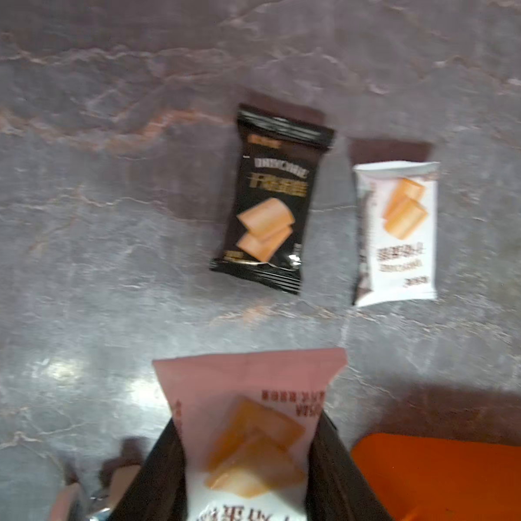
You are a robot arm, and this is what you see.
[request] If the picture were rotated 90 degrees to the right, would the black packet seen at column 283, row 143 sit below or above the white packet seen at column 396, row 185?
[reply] Above.
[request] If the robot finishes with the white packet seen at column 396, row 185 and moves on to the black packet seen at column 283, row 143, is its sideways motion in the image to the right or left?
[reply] Left.
